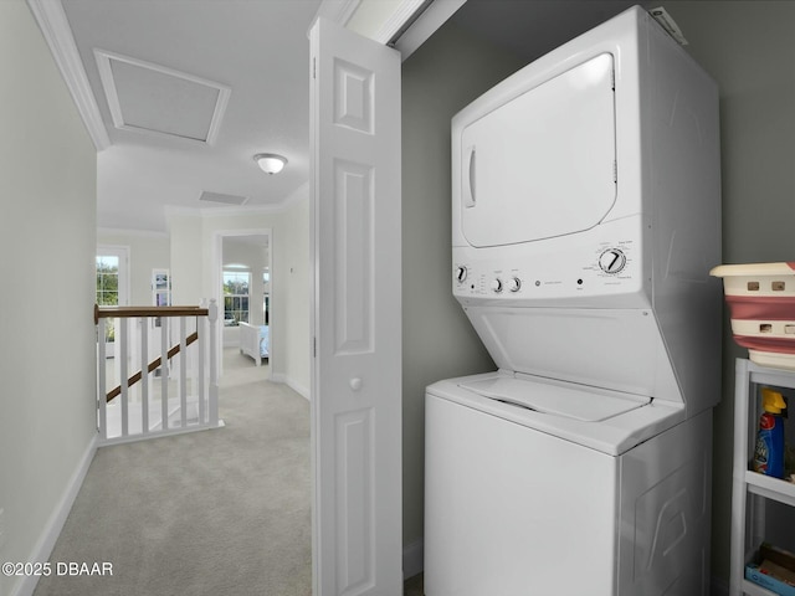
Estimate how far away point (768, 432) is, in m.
1.12
